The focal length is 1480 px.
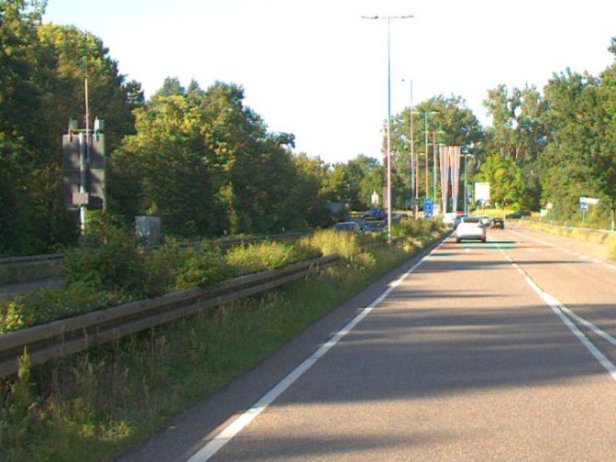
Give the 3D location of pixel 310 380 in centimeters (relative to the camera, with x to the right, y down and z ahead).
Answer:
(3, 142, 1486)

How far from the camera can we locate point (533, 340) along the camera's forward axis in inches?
782

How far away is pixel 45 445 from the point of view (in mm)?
10102

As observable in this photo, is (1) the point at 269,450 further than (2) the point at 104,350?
No

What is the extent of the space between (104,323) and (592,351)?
7010 millimetres

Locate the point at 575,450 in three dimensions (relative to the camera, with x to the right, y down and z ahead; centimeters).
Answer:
(187, 147, 1025)

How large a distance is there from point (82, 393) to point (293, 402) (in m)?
1.93

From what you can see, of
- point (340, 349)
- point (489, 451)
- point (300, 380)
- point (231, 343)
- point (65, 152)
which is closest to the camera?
point (489, 451)

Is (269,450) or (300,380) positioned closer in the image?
(269,450)

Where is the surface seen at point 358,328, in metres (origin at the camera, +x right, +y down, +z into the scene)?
(0.76, 1.38, 21.87)

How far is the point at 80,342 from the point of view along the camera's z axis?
507 inches

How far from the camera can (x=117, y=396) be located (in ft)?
41.1

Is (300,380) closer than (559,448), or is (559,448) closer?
(559,448)

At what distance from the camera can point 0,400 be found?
10370 millimetres

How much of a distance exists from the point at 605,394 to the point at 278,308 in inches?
354

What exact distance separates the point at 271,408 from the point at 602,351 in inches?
263

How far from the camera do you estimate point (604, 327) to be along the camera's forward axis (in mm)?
22203

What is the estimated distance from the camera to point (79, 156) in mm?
62710

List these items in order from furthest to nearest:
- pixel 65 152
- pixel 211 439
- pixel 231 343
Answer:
1. pixel 65 152
2. pixel 231 343
3. pixel 211 439

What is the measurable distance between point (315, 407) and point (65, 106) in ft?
174

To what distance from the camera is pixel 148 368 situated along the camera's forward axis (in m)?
14.7

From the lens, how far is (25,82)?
5581 centimetres

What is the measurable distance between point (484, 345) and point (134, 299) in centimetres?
571
